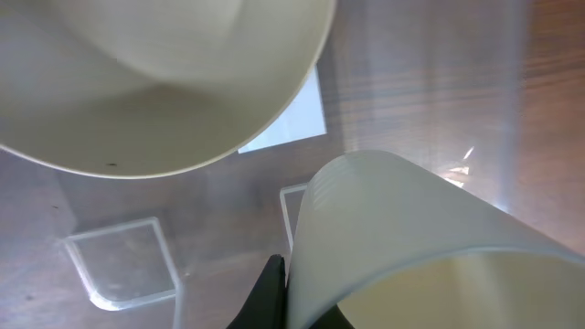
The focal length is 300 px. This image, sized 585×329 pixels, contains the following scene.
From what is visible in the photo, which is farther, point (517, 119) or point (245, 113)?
point (517, 119)

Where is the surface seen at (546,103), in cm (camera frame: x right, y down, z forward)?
(23.4, -5.7, 27.3)

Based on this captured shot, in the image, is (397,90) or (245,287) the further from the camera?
(245,287)

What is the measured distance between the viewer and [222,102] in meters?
0.175

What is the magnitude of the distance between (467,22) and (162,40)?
231 millimetres

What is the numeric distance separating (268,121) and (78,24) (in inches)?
5.05

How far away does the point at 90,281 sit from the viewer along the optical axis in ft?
0.806

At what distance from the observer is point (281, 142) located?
234mm

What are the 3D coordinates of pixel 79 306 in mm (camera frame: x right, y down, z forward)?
(-184, 121, 251)

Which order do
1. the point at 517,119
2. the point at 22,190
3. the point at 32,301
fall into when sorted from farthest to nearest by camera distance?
the point at 517,119 > the point at 32,301 > the point at 22,190

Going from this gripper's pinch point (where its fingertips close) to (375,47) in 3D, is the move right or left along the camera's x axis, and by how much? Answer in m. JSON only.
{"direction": "right", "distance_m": 0.064}

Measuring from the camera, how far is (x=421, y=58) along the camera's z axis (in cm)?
24.0

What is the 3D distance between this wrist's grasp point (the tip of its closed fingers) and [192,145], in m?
0.098

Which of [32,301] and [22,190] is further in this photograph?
[32,301]

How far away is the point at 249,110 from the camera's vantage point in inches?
6.43

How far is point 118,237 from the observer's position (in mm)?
239

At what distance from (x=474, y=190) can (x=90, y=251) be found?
348 millimetres

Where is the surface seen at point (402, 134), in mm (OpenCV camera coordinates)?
(94, -26, 256)

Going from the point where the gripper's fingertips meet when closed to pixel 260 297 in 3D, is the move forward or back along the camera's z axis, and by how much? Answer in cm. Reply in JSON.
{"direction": "back", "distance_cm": 2.9}

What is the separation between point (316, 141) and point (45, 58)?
0.182 metres

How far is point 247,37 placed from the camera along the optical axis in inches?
6.88

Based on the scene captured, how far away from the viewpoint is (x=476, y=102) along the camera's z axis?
0.260 m

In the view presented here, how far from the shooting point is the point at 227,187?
24.3 centimetres

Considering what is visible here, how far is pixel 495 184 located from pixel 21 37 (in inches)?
14.97

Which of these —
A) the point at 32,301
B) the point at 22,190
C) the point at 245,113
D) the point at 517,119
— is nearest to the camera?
the point at 245,113

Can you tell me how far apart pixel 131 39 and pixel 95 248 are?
0.168m

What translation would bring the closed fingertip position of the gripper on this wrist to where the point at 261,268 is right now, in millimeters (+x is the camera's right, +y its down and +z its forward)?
(-28, 60, 176)
